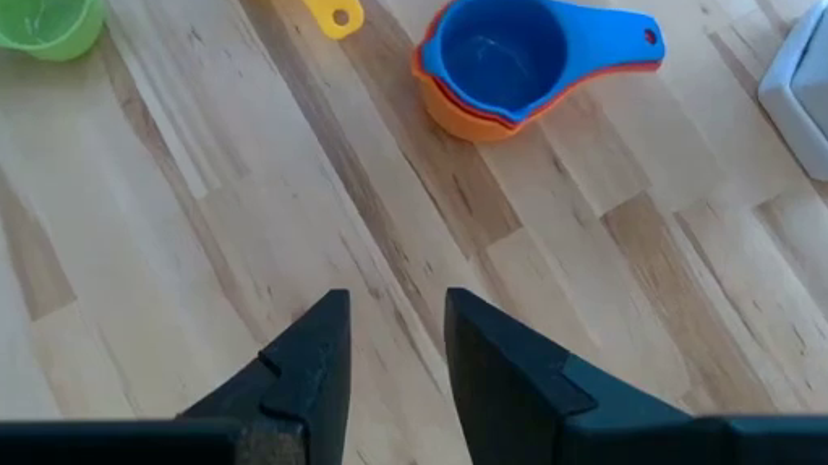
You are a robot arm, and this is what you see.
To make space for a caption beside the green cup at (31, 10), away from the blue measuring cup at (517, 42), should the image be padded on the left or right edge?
left
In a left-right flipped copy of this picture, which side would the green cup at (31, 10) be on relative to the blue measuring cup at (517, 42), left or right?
right
